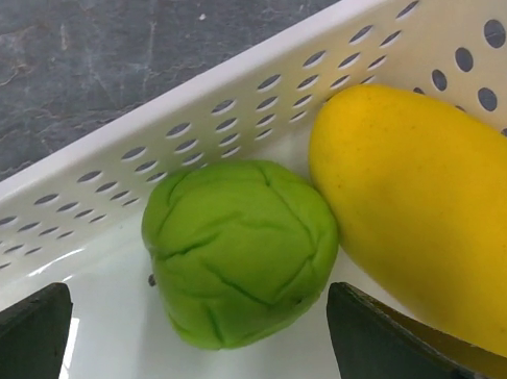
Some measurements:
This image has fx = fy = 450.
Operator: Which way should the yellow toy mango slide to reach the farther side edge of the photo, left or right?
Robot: left
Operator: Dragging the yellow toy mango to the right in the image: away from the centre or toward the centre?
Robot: away from the centre
